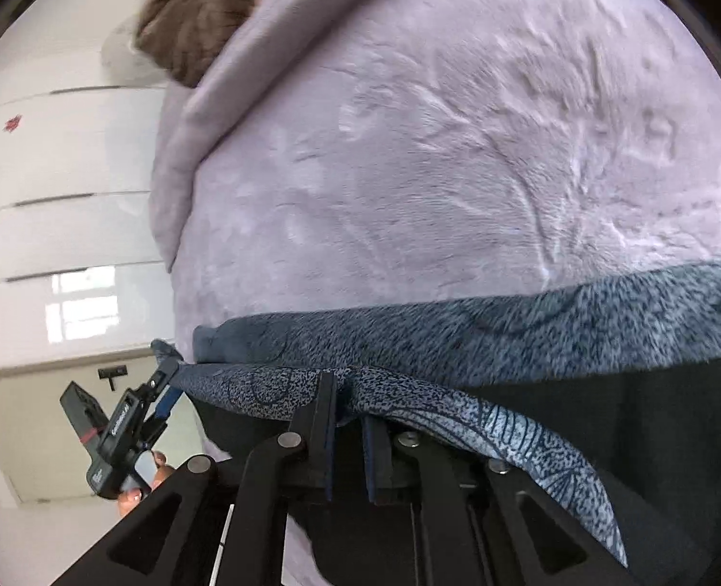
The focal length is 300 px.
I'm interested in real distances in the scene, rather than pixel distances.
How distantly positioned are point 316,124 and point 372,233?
0.07m

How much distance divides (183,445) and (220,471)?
163.9 cm

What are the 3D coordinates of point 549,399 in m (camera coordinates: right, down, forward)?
(0.055, 0.030, 0.069)

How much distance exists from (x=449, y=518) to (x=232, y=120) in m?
0.25

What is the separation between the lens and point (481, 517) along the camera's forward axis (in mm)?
53

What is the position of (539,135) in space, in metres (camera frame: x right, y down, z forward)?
(0.047, -0.042, 0.059)

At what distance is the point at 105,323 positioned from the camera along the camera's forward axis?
88.5 cm

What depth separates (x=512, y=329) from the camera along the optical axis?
2.92 inches

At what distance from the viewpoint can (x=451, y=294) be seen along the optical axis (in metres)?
0.09

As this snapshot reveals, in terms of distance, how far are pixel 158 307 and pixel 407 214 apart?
1316 millimetres

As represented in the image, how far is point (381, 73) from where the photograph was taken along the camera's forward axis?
0.306ft

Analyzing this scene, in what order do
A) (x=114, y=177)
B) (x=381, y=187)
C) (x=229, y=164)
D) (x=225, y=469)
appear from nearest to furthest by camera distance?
(x=225, y=469) → (x=381, y=187) → (x=229, y=164) → (x=114, y=177)

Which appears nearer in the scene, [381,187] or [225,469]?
[225,469]

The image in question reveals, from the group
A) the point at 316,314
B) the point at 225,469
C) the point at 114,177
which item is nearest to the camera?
the point at 225,469

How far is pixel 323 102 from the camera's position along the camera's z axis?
12.2 cm

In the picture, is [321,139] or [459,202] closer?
[459,202]

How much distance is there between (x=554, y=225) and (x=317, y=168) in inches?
3.98

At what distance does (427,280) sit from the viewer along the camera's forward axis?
0.10 meters

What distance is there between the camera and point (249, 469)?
0.06 m

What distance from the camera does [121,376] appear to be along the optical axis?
115.2 centimetres

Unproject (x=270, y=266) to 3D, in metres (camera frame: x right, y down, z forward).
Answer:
(-0.052, -0.016, 0.164)

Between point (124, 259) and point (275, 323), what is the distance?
1.25 metres

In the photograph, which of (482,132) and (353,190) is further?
(353,190)
